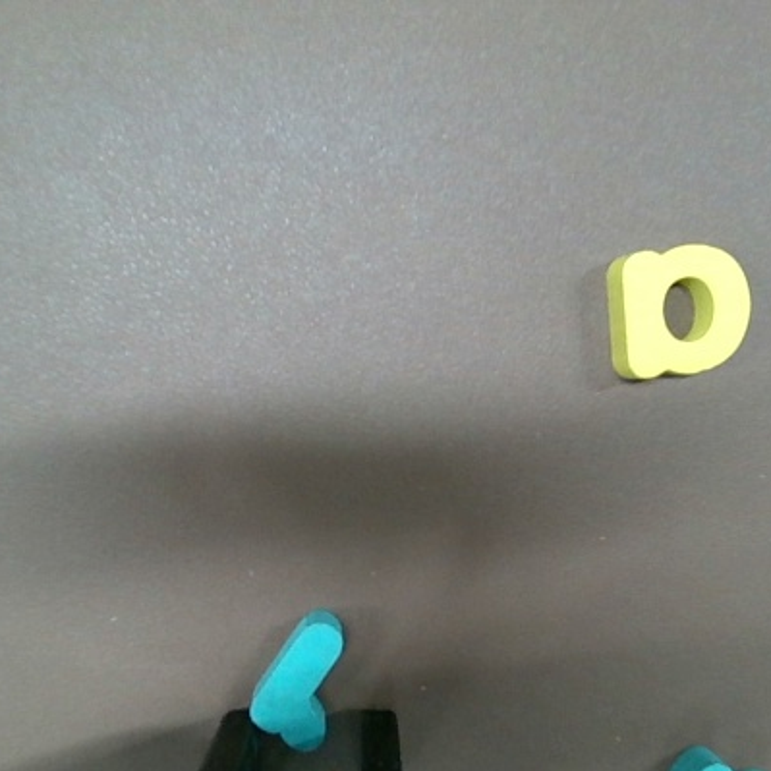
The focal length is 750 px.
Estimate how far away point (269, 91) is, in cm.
13.8
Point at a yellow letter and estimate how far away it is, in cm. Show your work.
Pixel: (648, 352)
Opposite edges: (610, 316), (749, 303)
Apparent size = sqrt((749 - 610)^2 + (316 - 303)^2) = 140 px
True size ≈ 2.7 cm
Distance from the camera = focal length * true size / apparent size = 750 * 2.7 / 140 = 14.5 cm
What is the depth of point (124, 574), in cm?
14.9
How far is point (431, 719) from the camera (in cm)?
15.9
